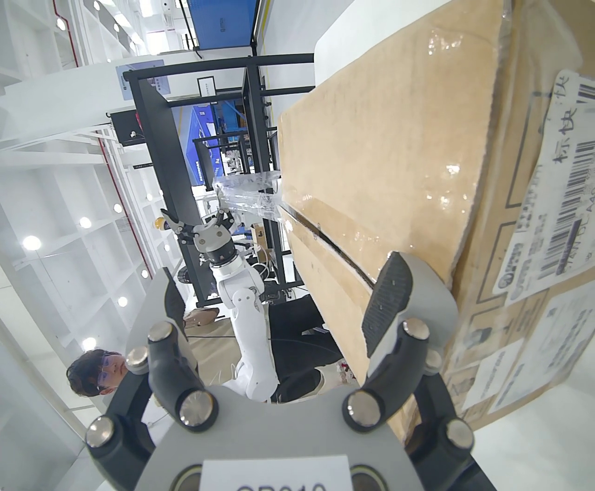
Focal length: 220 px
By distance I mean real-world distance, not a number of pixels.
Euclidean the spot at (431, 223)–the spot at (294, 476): 8.6 cm
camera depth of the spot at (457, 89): 6.4 cm
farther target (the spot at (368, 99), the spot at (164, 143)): The spot at (164, 143)
